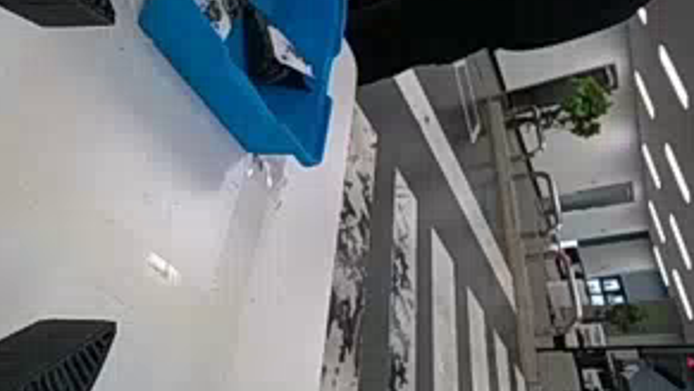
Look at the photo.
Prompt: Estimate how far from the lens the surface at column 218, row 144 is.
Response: Looking through the camera, the surface at column 218, row 144 is about 49.9 cm away.

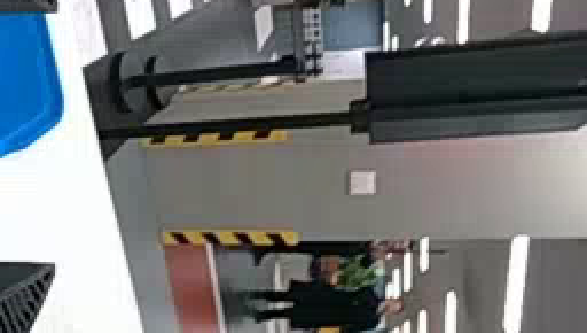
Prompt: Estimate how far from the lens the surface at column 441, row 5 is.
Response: Looking through the camera, the surface at column 441, row 5 is about 735.9 cm away.

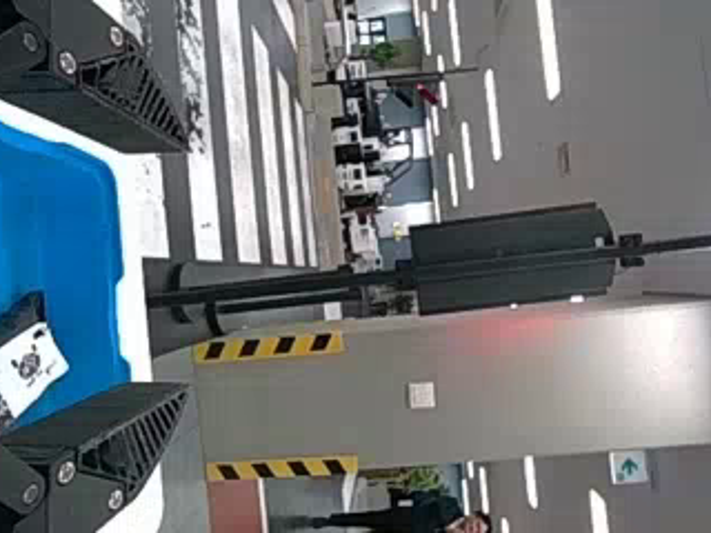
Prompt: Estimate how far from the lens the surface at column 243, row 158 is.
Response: Looking through the camera, the surface at column 243, row 158 is about 372.0 cm away.

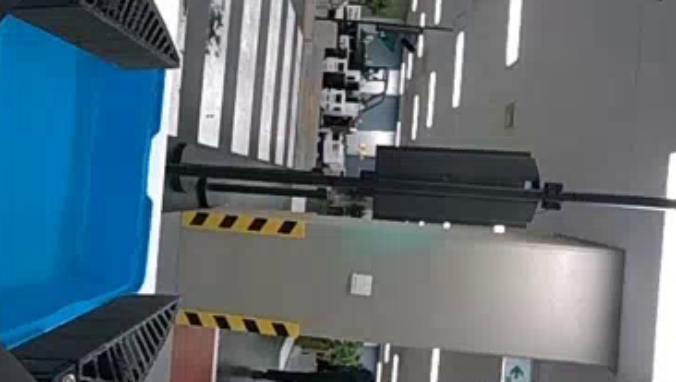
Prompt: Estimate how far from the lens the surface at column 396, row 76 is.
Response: Looking through the camera, the surface at column 396, row 76 is about 886.8 cm away.

